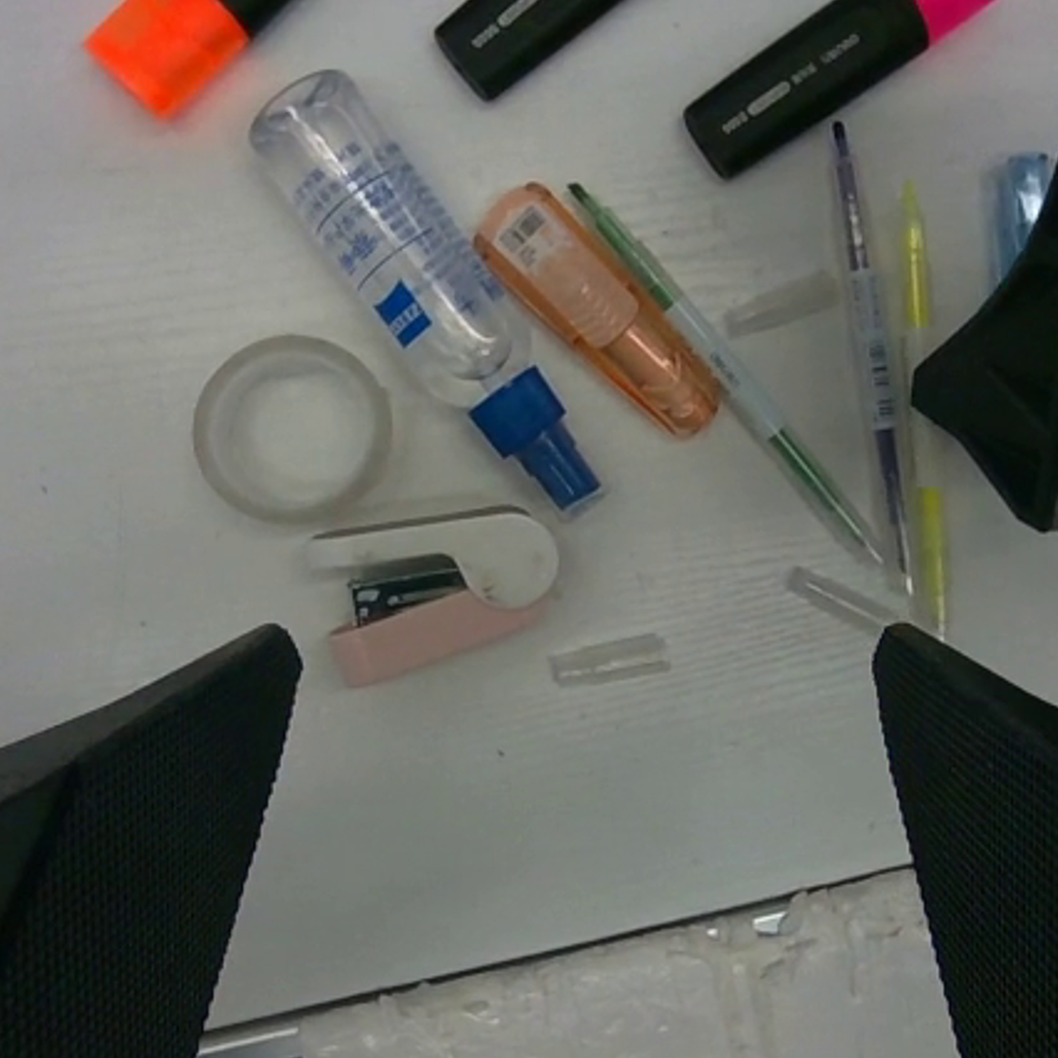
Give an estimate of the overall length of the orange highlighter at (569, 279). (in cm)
8.5 cm

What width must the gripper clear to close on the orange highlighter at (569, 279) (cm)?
2.6 cm

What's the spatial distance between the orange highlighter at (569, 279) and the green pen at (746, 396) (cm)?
6.2 cm

